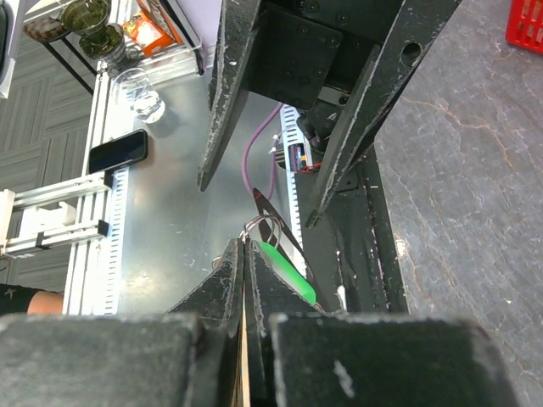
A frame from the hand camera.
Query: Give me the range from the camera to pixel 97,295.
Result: 26.5 inches.
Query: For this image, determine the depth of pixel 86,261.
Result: 27.8 inches.
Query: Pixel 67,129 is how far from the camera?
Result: 81.9 inches.
